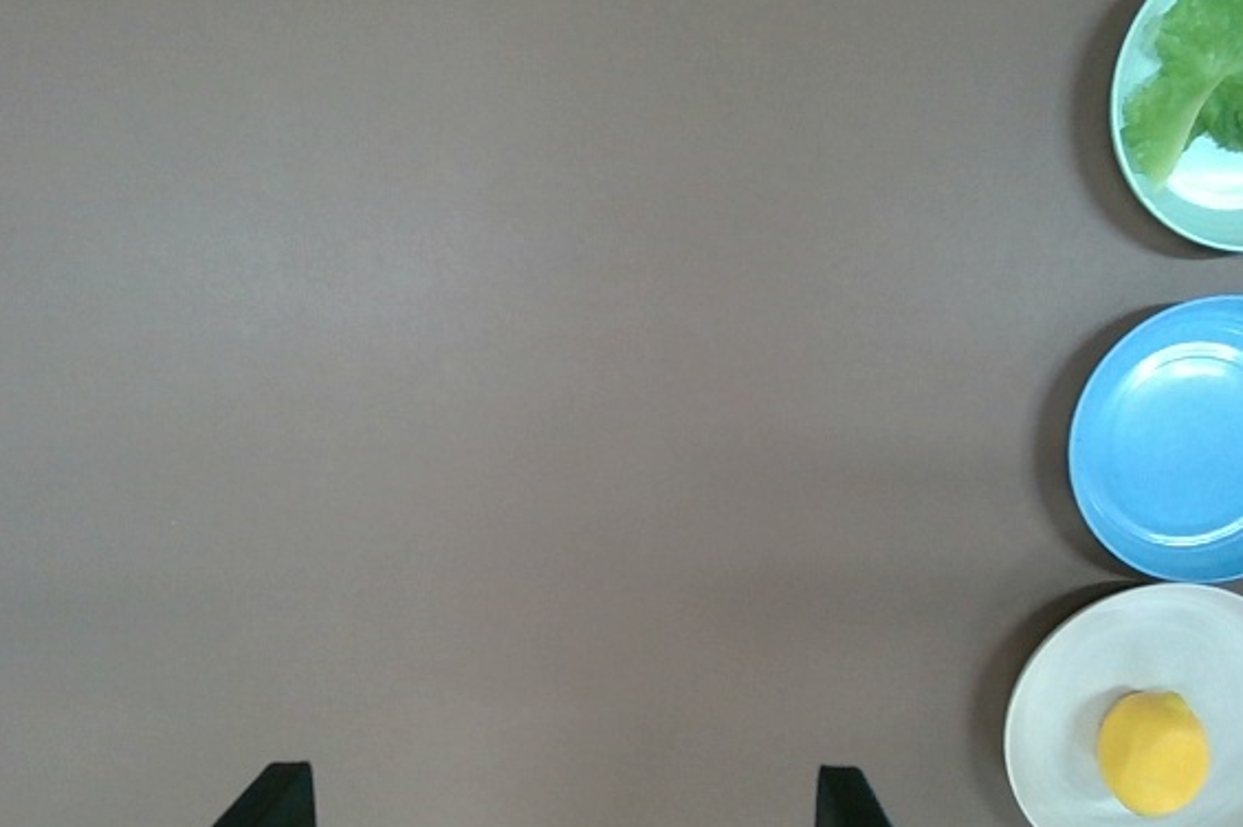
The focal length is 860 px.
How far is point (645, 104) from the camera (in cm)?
56.8
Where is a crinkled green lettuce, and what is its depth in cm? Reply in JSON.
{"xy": [1226, 71], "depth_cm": 54.2}
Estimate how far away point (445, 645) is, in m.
0.634
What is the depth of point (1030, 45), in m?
0.560
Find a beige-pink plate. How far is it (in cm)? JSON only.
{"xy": [1235, 660], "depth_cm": 62.4}
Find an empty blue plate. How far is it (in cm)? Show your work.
Position in the image: (1204, 436)
Opposite edges: (1191, 302), (1191, 581)
Span in pixels = 581 − 302 = 279 px
True span ≈ 19.6 cm
Depth = focal length × true span ÷ span in pixels = 860 × 19.6 ÷ 279 = 60.4 cm
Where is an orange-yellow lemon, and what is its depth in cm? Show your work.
Position in the image: (1153, 751)
Opposite edges: (1138, 691), (1169, 812)
Span in pixels = √((1169 − 1138)² + (812 − 691)²) = 125 px
True span ≈ 8.3 cm
Depth = focal length × true span ÷ span in pixels = 860 × 8.3 ÷ 125 = 57.1 cm
